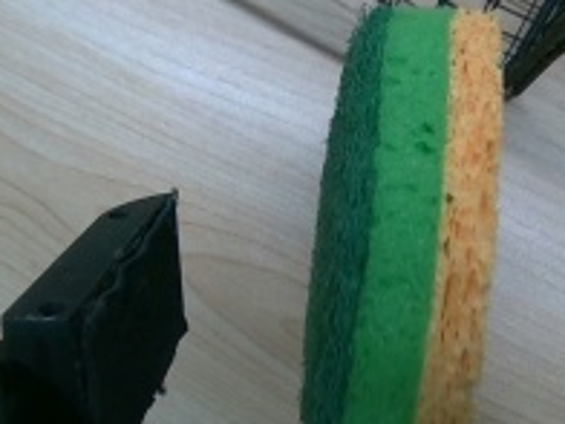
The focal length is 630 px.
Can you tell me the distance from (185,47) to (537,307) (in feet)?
0.457

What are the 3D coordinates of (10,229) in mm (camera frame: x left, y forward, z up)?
(86, 208, -5)

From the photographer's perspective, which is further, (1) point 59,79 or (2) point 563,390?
(1) point 59,79

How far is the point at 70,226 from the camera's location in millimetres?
206

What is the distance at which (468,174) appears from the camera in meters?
0.095

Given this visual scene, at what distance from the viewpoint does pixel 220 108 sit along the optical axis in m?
0.204

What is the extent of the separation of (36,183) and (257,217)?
0.073 meters

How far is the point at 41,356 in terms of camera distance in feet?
0.225

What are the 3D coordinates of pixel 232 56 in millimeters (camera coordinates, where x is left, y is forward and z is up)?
(16, 205, 51)

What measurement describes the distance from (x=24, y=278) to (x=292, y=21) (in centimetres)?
11.9

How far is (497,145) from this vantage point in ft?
0.316

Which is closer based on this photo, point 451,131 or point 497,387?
point 451,131

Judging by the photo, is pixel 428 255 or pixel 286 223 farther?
pixel 286 223

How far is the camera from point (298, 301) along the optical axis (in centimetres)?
19.5

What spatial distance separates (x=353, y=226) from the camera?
98 mm

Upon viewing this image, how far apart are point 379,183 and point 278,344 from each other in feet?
0.357

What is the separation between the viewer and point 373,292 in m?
0.096

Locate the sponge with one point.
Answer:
[399,235]
